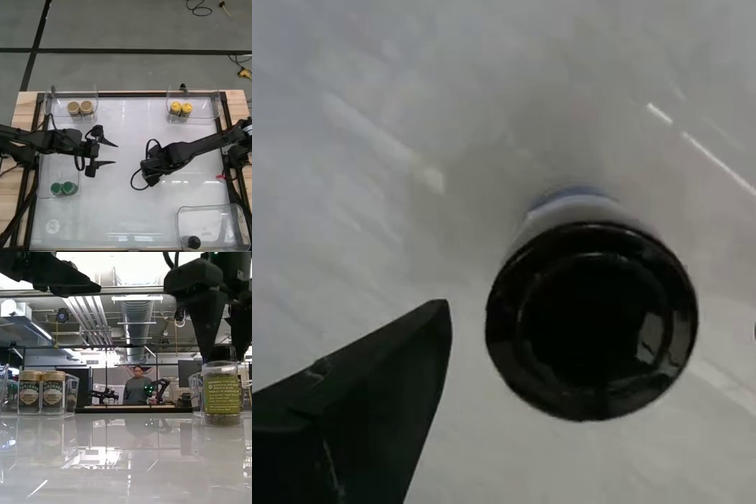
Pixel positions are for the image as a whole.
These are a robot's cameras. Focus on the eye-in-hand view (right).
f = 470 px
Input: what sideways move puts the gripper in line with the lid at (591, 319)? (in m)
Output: 0.006 m to the left
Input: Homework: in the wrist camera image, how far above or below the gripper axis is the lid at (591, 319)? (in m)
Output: 0.009 m up
